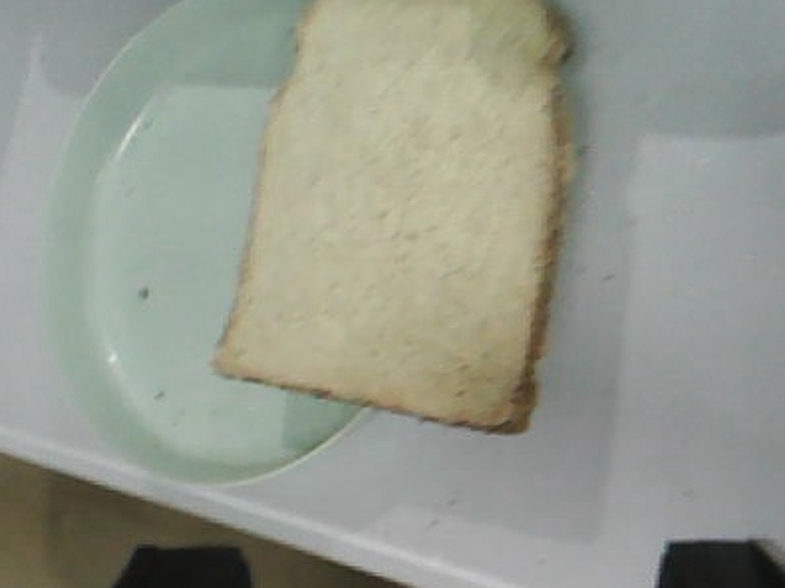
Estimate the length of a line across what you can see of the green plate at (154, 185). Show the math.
Actual size ≈ 17.8 cm
Opposite edges: (179, 3), (212, 481)
Size in the image = √((212 - 179)² + (481 - 3)²) = 479 px
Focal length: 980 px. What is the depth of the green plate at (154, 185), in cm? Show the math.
Distance = focal length · actual size / size in the image = 980 · 17.8 / 479 = 36.4 cm
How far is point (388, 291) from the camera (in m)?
0.284
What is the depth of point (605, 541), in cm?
27.6
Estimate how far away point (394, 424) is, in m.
0.319
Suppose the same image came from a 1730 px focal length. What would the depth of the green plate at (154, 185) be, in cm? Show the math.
Distance = focal length · actual size / size in the image = 1730 · 17.8 / 479 = 64.3 cm
